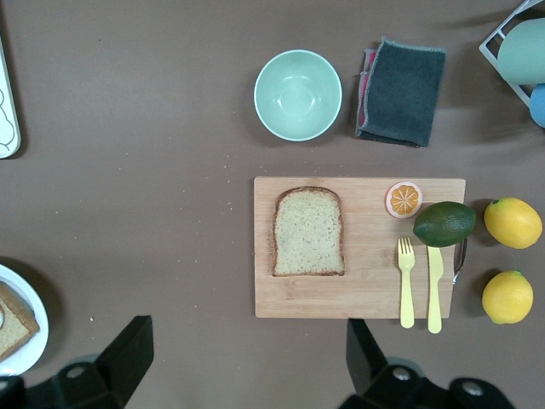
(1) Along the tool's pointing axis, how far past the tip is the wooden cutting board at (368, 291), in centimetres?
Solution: The wooden cutting board at (368, 291): 37.0 cm.
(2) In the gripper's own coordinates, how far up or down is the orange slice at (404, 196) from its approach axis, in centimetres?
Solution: You'd move 3.4 cm up.
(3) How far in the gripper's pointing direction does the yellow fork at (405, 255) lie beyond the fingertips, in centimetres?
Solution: Estimated 35.2 cm.
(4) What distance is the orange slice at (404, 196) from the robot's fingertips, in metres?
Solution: I estimate 0.413 m.
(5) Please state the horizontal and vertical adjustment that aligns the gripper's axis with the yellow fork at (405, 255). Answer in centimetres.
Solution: Shift 22.3 cm right and 6.0 cm down.
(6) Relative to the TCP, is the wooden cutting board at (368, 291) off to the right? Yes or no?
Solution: yes
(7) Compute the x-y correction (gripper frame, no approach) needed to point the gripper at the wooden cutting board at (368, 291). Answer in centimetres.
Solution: You'd move 17.0 cm right and 12.7 cm down.
